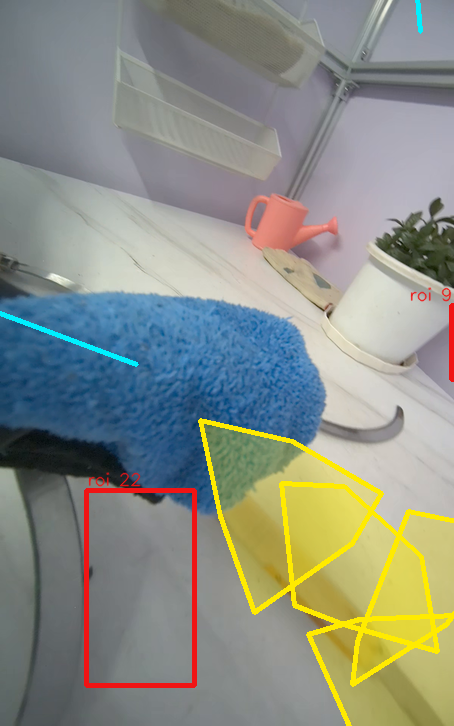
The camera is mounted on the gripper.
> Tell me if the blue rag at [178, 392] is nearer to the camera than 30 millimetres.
no
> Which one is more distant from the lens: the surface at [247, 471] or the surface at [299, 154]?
surface at [299, 154]
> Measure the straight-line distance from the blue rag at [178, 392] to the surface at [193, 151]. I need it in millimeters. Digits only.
679
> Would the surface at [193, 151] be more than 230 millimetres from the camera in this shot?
yes
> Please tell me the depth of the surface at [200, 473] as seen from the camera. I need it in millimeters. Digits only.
63
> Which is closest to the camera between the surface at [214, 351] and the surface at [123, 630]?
surface at [214, 351]
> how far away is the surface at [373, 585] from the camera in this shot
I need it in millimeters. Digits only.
177
